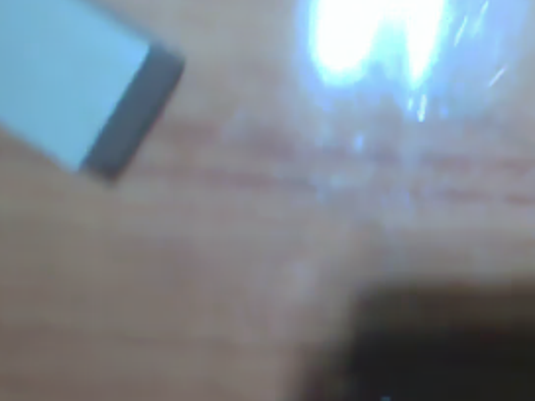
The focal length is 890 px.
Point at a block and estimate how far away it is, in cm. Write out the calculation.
Position in the image: (59, 73)
Edges: (23, 139), (102, 10)
Span in the image = sqrt((102 - 23)**2 + (139 - 10)**2) = 151 px
Physical span ~ 5.8 cm
Distance = focal length * physical span / span in the image = 890 * 5.8 / 151 = 34.2 cm
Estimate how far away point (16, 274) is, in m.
0.416
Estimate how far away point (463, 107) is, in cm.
40.2
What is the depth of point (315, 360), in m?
0.424
